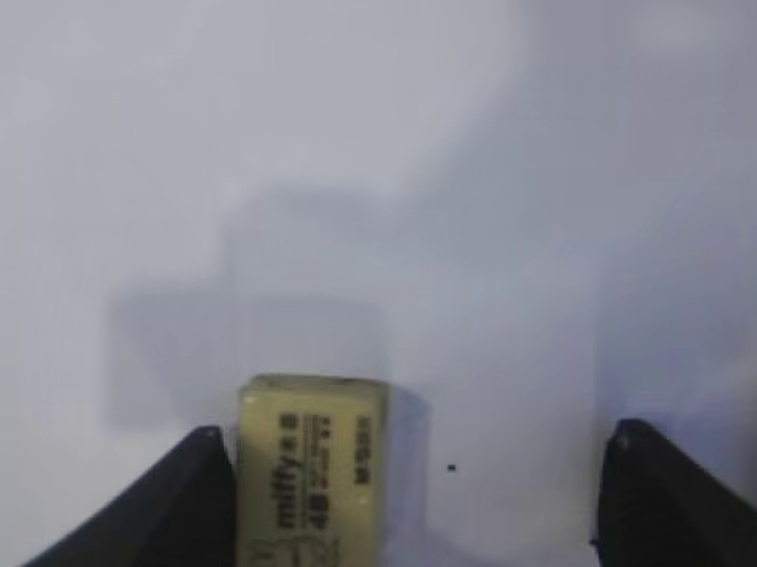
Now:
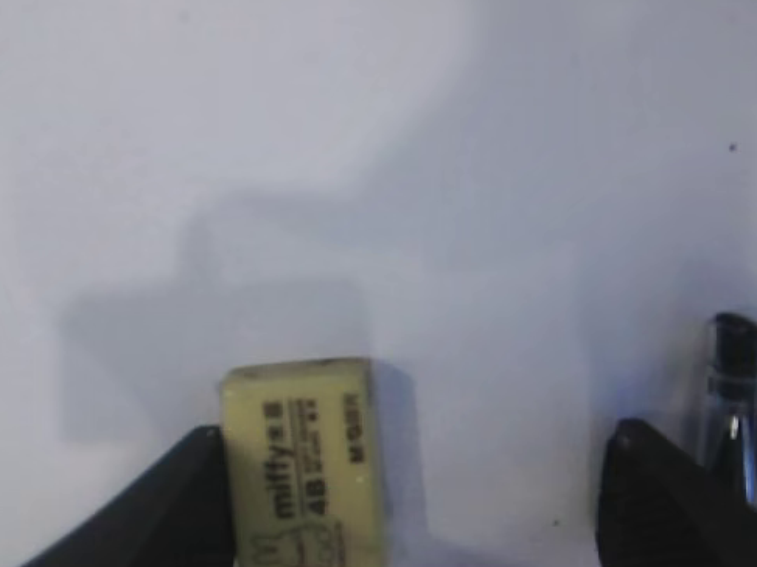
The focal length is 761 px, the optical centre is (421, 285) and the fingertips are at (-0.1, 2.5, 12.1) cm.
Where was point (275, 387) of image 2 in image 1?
[294, 400]
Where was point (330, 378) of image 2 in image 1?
[347, 399]
